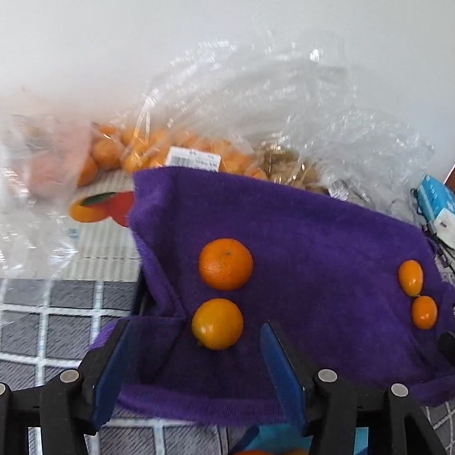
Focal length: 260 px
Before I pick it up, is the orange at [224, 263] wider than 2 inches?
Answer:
No.
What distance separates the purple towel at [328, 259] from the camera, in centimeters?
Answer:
Close to 24.1 centimeters.
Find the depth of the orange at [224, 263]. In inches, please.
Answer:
It's about 7.4 inches away.
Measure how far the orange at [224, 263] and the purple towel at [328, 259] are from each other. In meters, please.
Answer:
I get 0.124 meters.
